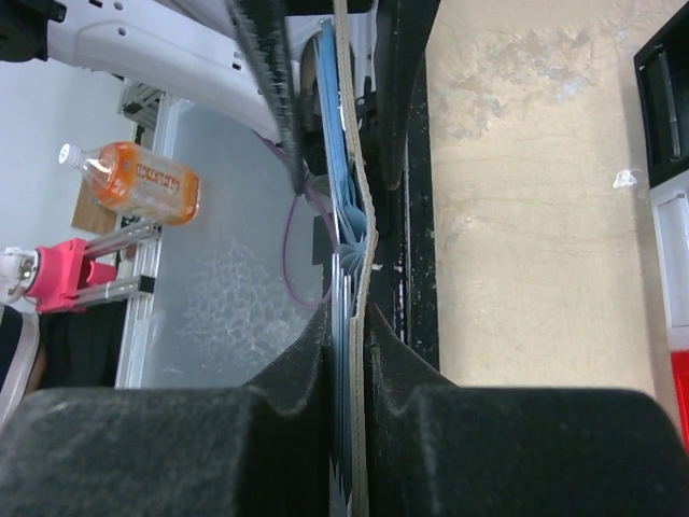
Q: Distance between the surface at column 446, row 425 and the surface at column 573, row 275 please
A: roughly 15.1 inches
Q: Please estimate how far the surface at column 390, row 43 lies from the surface at column 539, row 95.
A: roughly 13.7 inches
Q: What distance is the surface at column 448, row 122 from the camera at?
A: roughly 19.0 inches
Q: Give me the depth of the surface at column 446, row 425.
A: roughly 1.3 inches
Q: If you measured straight from the surface at column 448, row 122 to the surface at column 542, row 204 with a ruler, what would you get?
A: roughly 6.0 inches
